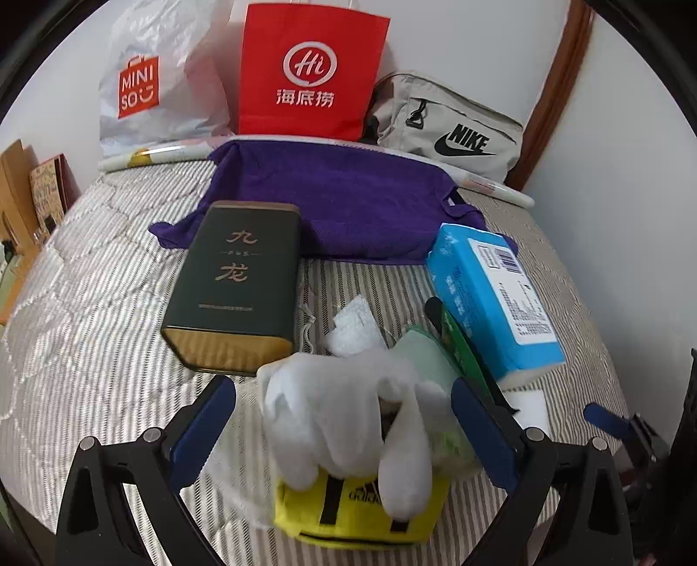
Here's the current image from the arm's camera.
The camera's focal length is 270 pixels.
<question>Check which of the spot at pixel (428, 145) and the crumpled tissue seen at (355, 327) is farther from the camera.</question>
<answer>spot at pixel (428, 145)</answer>
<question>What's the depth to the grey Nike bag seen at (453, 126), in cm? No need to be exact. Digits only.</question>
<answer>39</answer>
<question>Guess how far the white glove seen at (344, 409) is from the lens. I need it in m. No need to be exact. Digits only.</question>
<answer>0.10</answer>
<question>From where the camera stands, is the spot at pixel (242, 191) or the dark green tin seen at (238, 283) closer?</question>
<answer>dark green tin seen at (238, 283)</answer>
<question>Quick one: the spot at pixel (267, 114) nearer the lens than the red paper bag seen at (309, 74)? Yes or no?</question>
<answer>no</answer>
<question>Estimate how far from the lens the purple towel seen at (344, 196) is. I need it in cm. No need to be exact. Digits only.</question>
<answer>33</answer>
